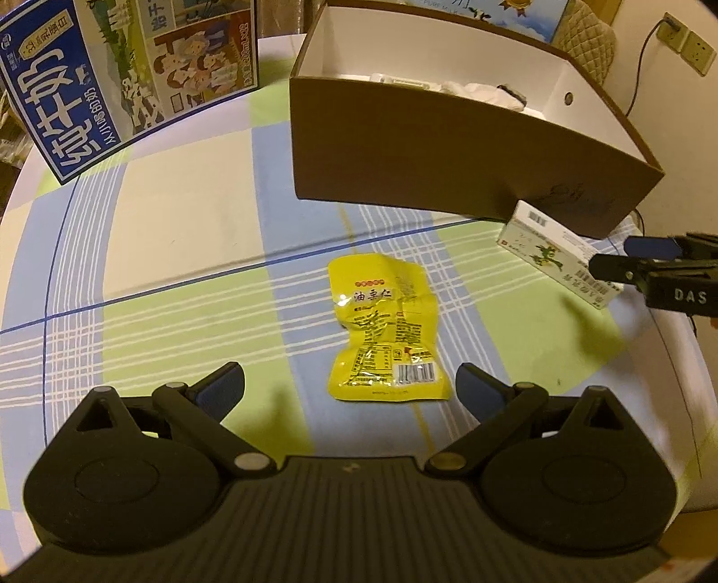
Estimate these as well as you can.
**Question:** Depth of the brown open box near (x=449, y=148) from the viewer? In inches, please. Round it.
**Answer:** about 9 inches

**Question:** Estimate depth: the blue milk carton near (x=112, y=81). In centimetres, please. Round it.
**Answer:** about 23 centimetres

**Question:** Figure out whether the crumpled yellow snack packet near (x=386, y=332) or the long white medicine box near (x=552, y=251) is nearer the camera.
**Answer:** the crumpled yellow snack packet

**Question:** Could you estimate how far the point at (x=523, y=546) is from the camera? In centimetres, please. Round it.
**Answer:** about 4 centimetres

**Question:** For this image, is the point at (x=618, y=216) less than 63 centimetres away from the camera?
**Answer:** yes

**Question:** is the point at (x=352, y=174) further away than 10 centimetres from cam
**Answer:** yes

